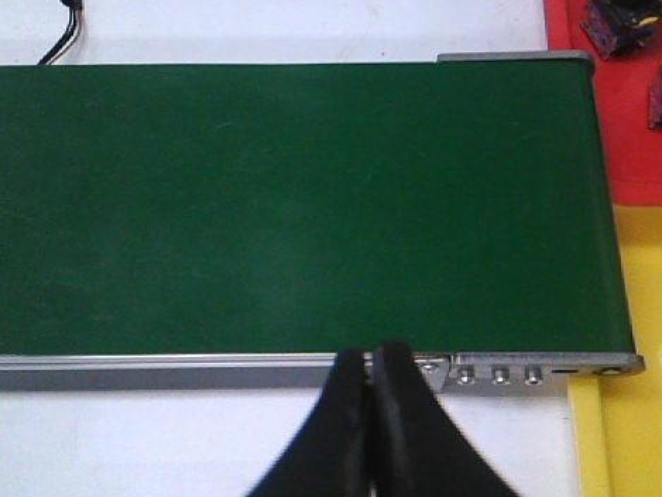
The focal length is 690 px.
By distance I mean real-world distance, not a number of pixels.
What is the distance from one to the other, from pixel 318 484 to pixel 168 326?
9.48 inches

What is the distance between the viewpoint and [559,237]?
1.015ft

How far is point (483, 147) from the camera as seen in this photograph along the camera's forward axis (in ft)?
1.08

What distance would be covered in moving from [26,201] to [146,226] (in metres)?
0.06

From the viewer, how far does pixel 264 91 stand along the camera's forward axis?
0.35 m

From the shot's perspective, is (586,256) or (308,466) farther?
(586,256)

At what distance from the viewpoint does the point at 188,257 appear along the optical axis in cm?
31.8

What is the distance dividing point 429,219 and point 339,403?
0.755 feet

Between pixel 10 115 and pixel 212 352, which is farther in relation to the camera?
pixel 10 115

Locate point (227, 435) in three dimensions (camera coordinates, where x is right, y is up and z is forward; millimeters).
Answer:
(-51, -93, 356)

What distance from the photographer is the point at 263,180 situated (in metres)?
0.33

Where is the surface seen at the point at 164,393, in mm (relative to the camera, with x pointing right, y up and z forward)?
(-85, -74, 367)

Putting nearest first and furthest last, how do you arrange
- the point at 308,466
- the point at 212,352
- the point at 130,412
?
the point at 308,466 → the point at 212,352 → the point at 130,412

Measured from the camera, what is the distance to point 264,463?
0.35 meters

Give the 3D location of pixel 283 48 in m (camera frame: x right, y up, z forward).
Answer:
(-0.031, 0.128, 0.442)

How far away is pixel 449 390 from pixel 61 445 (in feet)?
0.64

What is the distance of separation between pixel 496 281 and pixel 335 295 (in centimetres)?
7.1

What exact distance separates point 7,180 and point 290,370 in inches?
6.37

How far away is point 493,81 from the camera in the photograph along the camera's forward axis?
0.34 meters

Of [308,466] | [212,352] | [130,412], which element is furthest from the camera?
[130,412]

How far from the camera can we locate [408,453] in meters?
0.08

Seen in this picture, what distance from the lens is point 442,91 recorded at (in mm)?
341

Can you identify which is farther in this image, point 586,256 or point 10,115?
point 10,115
